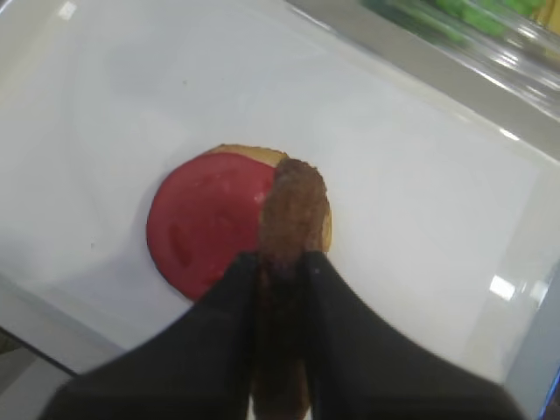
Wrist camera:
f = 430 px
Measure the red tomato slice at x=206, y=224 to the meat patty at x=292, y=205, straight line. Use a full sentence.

The red tomato slice at x=206, y=224 and the meat patty at x=292, y=205 are 110 millimeters apart.

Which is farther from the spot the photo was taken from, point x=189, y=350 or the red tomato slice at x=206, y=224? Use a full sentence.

Measured from the camera, the farther of point x=189, y=350 and the red tomato slice at x=206, y=224 is the red tomato slice at x=206, y=224.

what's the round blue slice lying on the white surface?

the round slice is red, not blue

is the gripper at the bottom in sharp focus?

no, it's dark and blurry

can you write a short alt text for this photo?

a gripper holds a brown item over a round red piece on a white surface.

